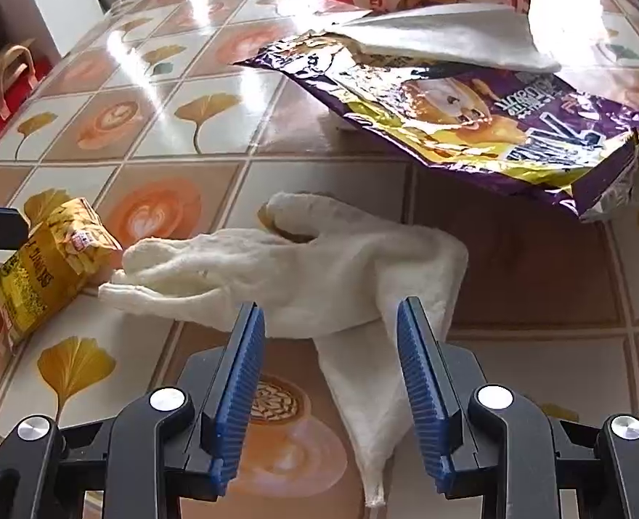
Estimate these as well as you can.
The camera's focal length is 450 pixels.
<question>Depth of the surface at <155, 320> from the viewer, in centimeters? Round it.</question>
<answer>about 20 cm</answer>
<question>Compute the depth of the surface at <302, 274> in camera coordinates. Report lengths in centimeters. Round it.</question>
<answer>about 18 cm</answer>
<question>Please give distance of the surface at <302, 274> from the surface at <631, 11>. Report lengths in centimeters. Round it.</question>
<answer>about 40 cm</answer>
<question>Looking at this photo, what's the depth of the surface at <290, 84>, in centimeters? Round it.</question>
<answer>about 30 cm</answer>
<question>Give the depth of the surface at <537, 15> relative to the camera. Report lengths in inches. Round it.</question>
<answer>about 12 in</answer>
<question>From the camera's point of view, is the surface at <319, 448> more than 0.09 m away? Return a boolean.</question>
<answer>true</answer>
